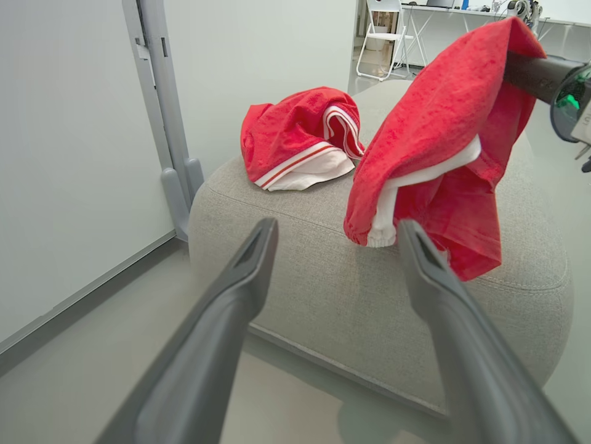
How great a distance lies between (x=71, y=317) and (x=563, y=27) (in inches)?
162.75

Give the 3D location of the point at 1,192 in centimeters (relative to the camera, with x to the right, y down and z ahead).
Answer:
(-43.8, -4.5, 46.9)

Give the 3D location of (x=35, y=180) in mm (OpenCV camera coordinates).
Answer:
(-413, -65, 502)

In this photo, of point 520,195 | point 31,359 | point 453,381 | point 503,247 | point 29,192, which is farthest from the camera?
point 31,359

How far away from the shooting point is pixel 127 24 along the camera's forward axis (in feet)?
1.770

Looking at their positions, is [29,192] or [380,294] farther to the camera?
[29,192]

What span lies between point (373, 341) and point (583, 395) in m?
0.483

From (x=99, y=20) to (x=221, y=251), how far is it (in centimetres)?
43.6

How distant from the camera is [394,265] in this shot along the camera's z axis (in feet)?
1.123

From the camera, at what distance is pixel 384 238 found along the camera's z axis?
0.688 ft

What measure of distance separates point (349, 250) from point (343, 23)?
1184 millimetres

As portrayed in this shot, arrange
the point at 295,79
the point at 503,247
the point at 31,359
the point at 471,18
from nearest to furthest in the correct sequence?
the point at 503,247 → the point at 31,359 → the point at 295,79 → the point at 471,18

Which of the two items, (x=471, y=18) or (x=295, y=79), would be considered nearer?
(x=295, y=79)

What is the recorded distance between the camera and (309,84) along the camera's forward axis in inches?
43.74

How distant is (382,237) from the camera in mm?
209

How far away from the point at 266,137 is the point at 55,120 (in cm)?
35.9

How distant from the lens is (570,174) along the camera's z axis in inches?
50.87

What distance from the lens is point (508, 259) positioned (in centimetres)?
31.3

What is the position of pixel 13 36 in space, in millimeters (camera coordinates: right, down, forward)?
(-390, -256, 417)

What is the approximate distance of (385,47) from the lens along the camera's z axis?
333.4cm

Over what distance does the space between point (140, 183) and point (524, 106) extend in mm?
683

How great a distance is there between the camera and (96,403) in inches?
20.55

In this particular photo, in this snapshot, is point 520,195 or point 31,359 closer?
point 520,195
